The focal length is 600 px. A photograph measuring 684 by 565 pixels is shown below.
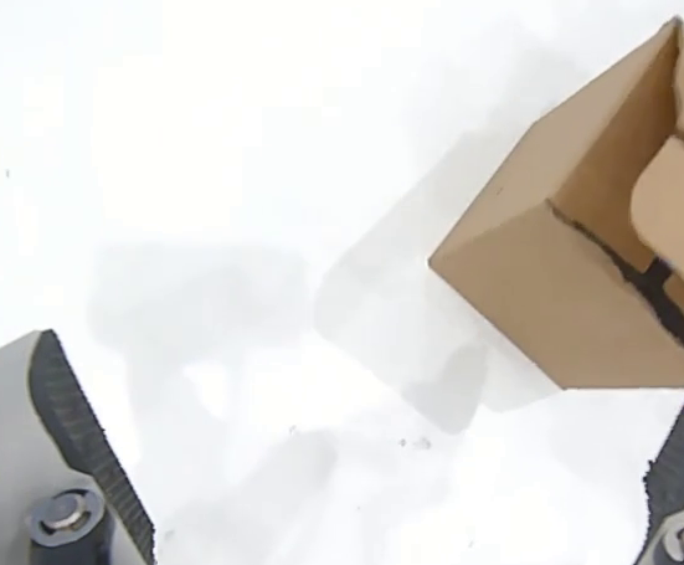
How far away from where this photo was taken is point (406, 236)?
23.1cm

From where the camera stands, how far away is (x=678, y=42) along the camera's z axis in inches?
6.87

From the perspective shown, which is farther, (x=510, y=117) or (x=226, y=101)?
(x=510, y=117)

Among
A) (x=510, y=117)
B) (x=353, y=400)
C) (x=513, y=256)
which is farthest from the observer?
(x=510, y=117)

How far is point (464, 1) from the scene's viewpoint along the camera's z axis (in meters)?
0.256

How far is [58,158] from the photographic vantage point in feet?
0.665

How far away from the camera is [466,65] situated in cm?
25.1

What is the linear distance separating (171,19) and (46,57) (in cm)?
4.4

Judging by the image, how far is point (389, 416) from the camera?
0.217 meters

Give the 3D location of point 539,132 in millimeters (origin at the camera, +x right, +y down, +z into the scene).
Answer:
(75, -57, 230)

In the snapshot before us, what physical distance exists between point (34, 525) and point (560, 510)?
211 millimetres

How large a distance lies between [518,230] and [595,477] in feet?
0.415

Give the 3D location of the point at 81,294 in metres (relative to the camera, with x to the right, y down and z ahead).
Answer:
(-0.084, 0.004, 0.197)

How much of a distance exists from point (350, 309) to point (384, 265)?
22 millimetres

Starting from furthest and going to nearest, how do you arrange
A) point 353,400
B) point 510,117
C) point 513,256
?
point 510,117, point 353,400, point 513,256

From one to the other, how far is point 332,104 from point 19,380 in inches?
6.75

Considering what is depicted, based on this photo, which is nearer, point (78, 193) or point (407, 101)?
point (78, 193)

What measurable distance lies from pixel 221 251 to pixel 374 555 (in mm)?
122

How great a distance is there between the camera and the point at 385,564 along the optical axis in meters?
0.206

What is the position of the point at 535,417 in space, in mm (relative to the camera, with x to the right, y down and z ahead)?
(79, 54, 232)

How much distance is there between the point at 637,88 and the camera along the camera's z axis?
16.6cm

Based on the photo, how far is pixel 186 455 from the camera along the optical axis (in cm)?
19.6

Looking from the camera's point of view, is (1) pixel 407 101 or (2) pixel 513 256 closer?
(2) pixel 513 256
